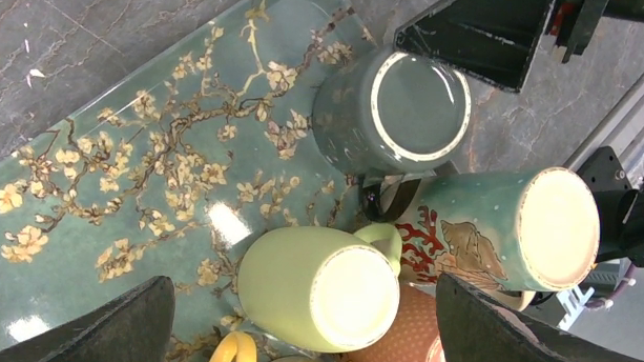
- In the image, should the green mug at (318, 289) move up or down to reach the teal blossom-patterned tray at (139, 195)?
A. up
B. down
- A
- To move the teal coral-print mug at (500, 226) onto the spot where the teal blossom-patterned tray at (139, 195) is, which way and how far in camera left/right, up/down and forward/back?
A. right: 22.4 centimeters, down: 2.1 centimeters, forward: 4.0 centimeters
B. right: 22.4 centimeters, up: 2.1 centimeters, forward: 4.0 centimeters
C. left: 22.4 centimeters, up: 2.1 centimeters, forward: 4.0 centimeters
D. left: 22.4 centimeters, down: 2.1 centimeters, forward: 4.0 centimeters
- C
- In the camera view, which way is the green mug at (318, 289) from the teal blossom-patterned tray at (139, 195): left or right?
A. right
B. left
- A
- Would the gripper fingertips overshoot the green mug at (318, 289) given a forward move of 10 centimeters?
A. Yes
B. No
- A
